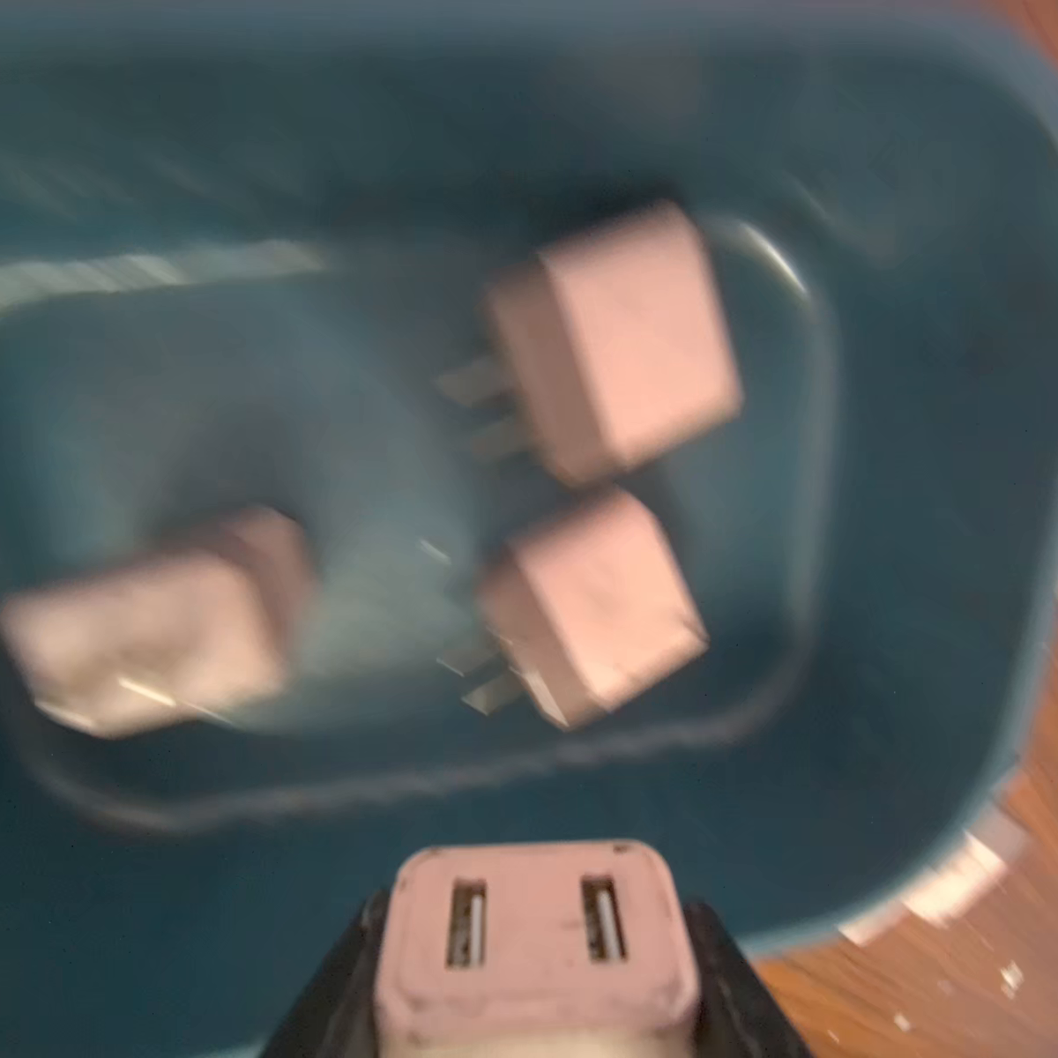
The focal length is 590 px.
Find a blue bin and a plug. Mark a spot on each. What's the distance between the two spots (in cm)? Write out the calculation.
Blue bin: pixel (84, 270), depth ≈ 12.4 cm
Plug: pixel (537, 949), depth ≈ 7.0 cm
Gap in the image plane ≈ 13.6 cm
Depth gap = 12.4 - 7.0 = 5.4 cm
Distance = sqrt(gap in the image plane^2 + depth gap^2) = sqrt(13.6^2 + 5.4^2) = 14.6 cm
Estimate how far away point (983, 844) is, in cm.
19.5
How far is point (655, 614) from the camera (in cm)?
13.4
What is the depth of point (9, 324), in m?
0.125
